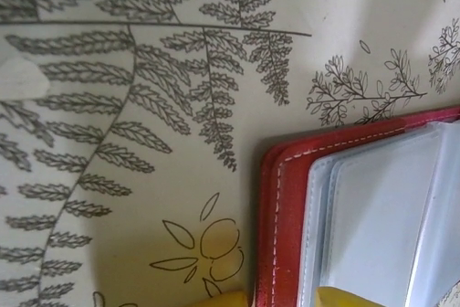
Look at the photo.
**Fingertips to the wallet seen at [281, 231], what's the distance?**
24 mm.

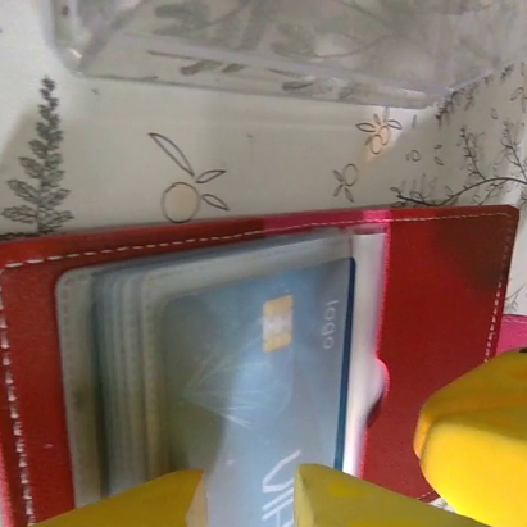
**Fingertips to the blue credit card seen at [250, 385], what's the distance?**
20 mm.

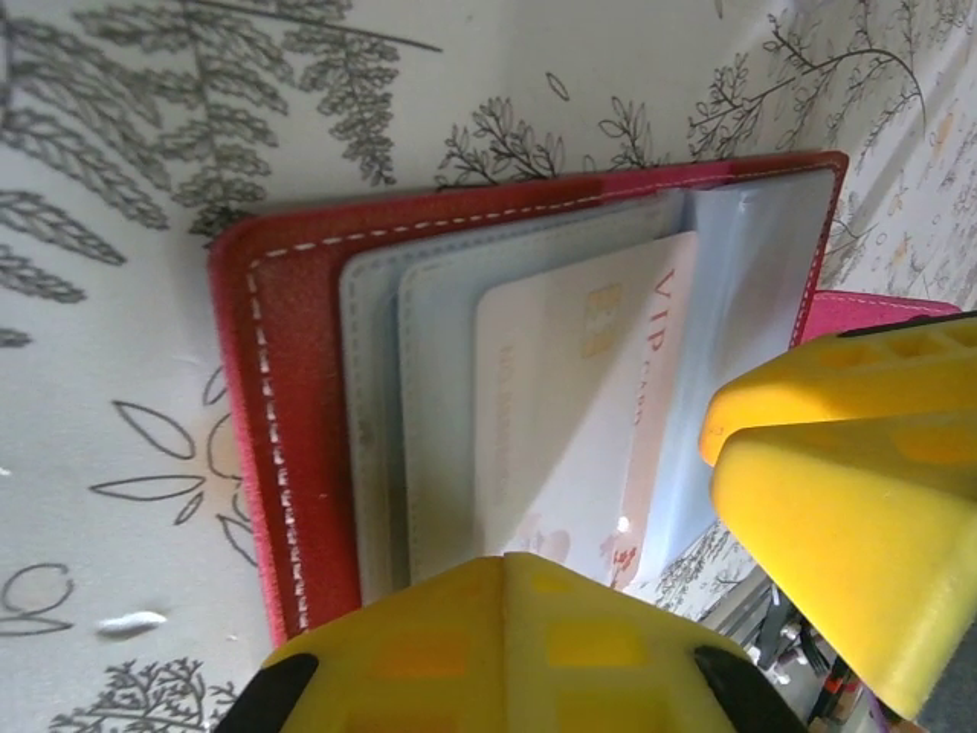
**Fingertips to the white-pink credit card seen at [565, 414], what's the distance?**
30 mm.

